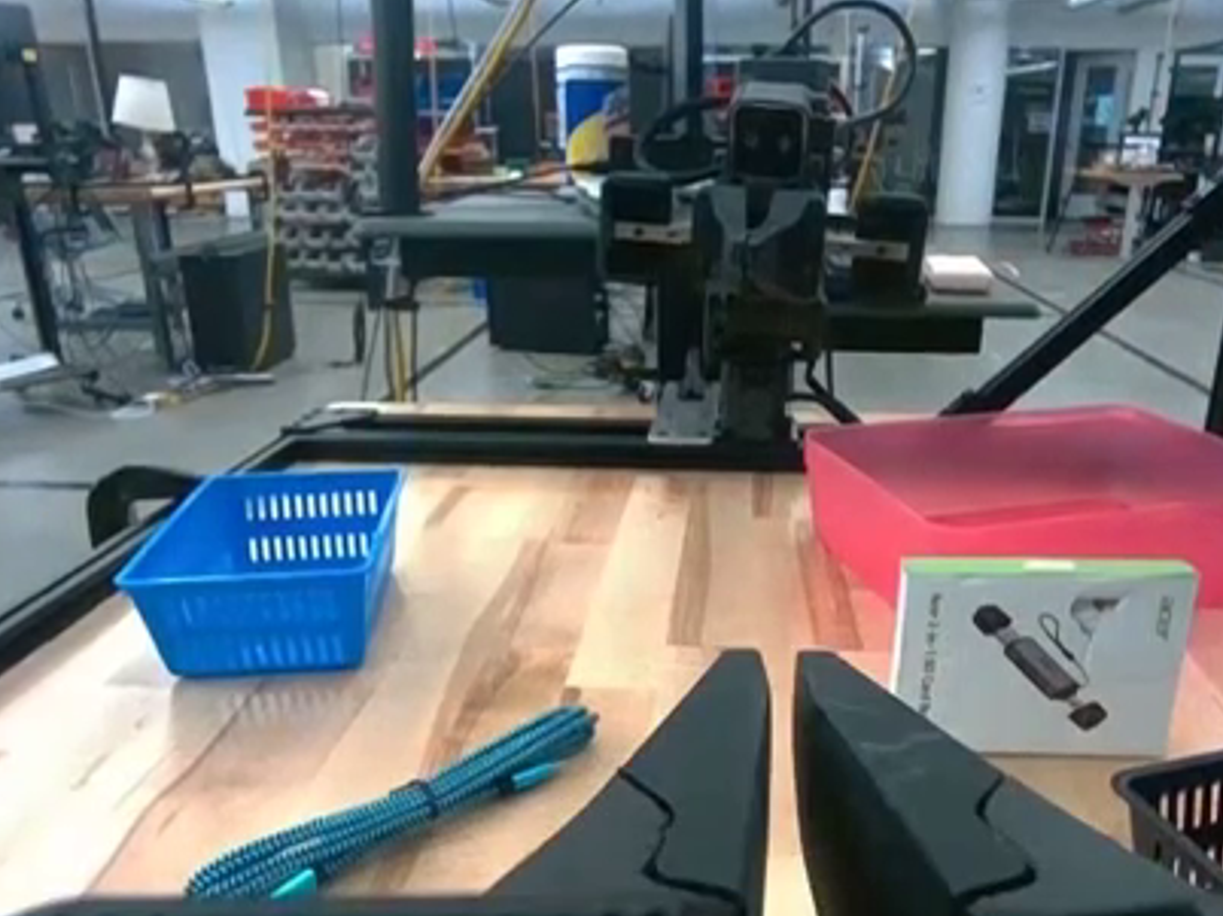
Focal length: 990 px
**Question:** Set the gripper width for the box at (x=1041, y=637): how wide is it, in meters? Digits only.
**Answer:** 0.128

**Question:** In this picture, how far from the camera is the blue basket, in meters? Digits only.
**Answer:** 0.525

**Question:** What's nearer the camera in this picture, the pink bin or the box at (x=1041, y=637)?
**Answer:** box

